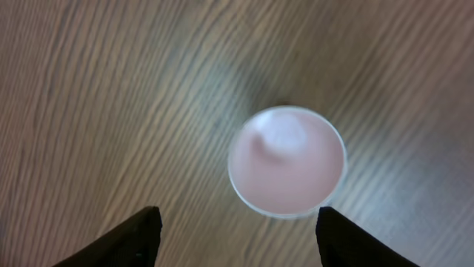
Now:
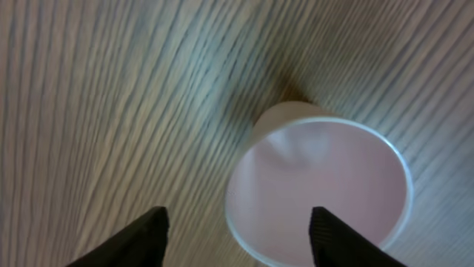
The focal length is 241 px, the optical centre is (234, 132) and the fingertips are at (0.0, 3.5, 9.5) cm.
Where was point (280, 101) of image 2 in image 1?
[272, 106]
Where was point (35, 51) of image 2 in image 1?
[96, 67]
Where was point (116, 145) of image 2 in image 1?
[145, 139]
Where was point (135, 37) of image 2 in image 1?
[169, 60]
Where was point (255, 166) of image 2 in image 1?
[251, 155]
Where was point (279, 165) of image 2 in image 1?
[270, 157]
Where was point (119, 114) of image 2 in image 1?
[151, 115]
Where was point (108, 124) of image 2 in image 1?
[141, 122]
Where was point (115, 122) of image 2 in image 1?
[146, 121]
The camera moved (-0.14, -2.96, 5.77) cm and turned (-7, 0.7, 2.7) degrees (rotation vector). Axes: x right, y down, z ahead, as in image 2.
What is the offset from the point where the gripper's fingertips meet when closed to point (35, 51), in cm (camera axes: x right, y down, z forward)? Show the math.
In image 1: (96, 67)
Lens distortion: small
Corrected for the turn = (96, 67) rotated by (7, -0.7, -2.7) degrees = (83, 41)
Shift in x = 83 - 35 = 48 px
Pixels from centre = 83 - 234 = -151 px
Depth = (focal length * move right - pixels from centre * move ahead) / shift = (241 * (-0.14) - (-151) * 5.77) / 48 = (-33.74 - (-871.27)) / 48 = 837.53 / 48 = 17.4 cm
Right of the camera ≈ -14.6 cm
Down from the camera ≈ -5.9 cm
From the fingertips = (right, down, depth) - fingertips = (-14.6, -5.9, 17.4) - (0.0, 3.5, 9.5) = (-14.6, -9.4, 7.9) cm
Would closing now pinch that exact spot? no
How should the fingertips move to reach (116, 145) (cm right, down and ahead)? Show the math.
In image 1: (145, 139)
Lens distortion: small
Corrected for the turn = (145, 139) rotated by (7, -0.7, -2.7) degrees = (141, 114)
Shift in y = 114 - 145 = -31 px
Pixels from centre = 114 - 132 = -18 px
Depth = (focal length * move down - pixels from centre * move ahead) / shift = (241 * (-2.96) - (-18) * 5.77) / (-31) = (-713.36 - (-103.86)) / (-31) = -609.5 / (-31) = 19.7 cm
Right of the camera = (x - centre x) * depth / focal length = (116 - 234) * 19.7 / 241 = -9.6 cm
Down from the camera = (y - centre y) * depth / focal length = (145 - 132) * 19.7 / 241 = 1.1 cm
From the fingertips = (right, down, depth) - fingertips = (-9.6, 1.1, 19.7) - (0.0, 3.5, 9.5) = (-9.6, -2.4, 10.2) cm
Would closing now pinch that exact spot? no
